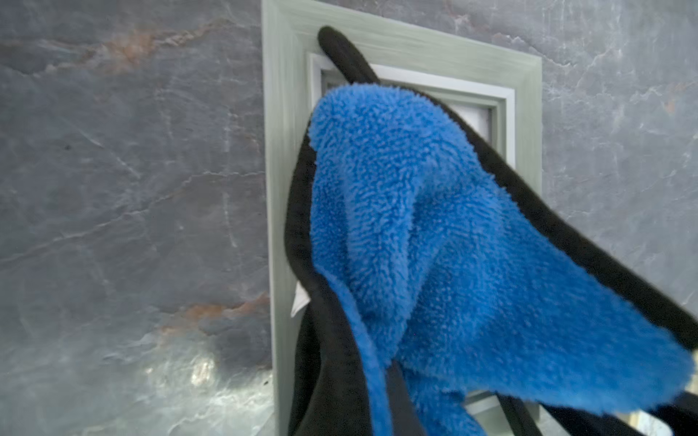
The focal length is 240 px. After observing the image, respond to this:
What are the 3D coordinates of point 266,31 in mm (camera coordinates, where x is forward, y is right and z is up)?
(103, -36, 73)

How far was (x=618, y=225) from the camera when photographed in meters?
0.191

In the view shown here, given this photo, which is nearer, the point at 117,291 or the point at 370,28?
the point at 117,291

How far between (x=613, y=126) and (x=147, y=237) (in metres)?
0.301

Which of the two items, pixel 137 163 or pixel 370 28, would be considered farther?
pixel 370 28

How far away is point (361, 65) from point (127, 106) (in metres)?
0.092

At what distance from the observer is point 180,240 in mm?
98

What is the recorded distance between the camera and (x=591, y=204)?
0.179 metres

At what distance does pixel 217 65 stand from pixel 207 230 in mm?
63

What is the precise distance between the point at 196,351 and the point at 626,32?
0.342m

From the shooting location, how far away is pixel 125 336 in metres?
0.093

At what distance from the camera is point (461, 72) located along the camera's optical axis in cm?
13.5

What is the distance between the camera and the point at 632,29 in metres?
0.189

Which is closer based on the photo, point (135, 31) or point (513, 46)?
point (135, 31)

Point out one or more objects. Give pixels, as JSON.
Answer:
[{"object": "blue cloth", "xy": [434, 234]}]

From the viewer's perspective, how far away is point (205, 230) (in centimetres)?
10.0

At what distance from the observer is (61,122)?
85mm

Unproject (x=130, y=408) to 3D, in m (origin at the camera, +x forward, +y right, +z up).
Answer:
(0.094, -0.085, -0.070)
